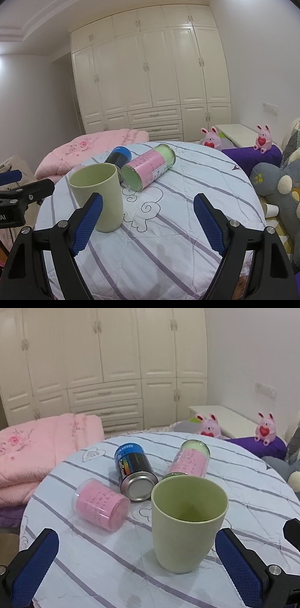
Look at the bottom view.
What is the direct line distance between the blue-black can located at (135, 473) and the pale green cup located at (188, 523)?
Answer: approx 16.4 centimetres
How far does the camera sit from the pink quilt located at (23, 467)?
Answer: I'd say 78.9 centimetres.
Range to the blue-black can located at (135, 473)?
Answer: Its depth is about 30.4 centimetres.
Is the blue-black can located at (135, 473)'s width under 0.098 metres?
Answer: Yes
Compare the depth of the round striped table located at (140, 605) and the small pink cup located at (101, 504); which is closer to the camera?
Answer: The round striped table.
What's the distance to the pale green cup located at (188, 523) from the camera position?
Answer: 15.3 centimetres or so.
